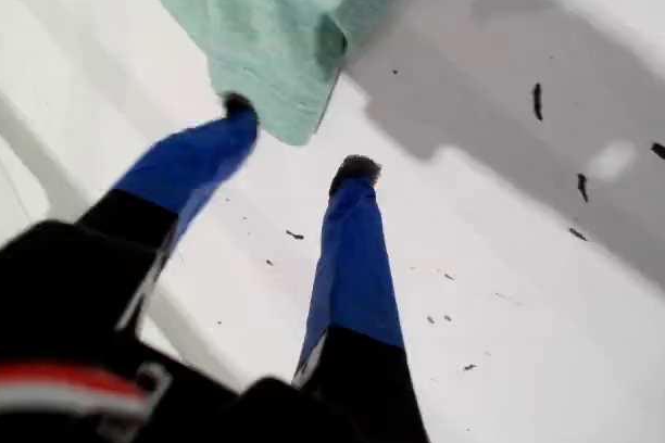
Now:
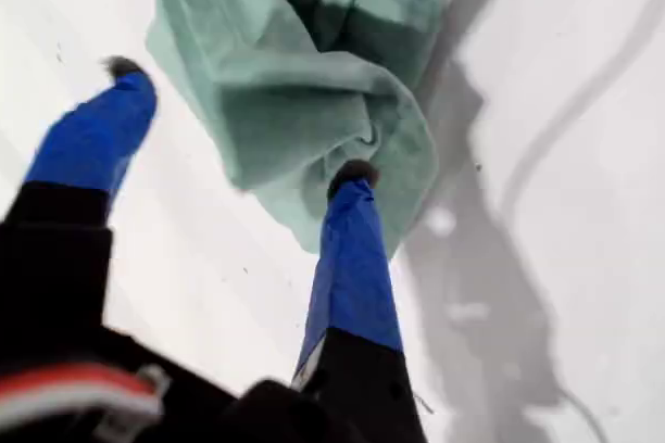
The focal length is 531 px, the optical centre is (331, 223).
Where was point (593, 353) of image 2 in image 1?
out of view
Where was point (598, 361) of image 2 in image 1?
out of view
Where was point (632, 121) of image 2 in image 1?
out of view
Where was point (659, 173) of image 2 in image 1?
out of view
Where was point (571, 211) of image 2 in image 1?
out of view
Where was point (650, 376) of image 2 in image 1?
out of view
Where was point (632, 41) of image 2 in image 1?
out of view
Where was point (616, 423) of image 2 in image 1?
out of view
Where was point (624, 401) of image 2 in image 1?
out of view
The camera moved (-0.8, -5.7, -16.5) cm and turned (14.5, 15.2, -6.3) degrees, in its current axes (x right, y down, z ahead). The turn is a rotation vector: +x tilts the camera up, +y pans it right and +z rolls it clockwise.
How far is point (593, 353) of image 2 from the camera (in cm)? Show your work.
In image 1: out of view, so can't triangulate
Estimated depth ~ 30.3 cm
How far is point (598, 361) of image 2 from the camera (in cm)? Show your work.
In image 1: out of view, so can't triangulate
Estimated depth ~ 30.3 cm
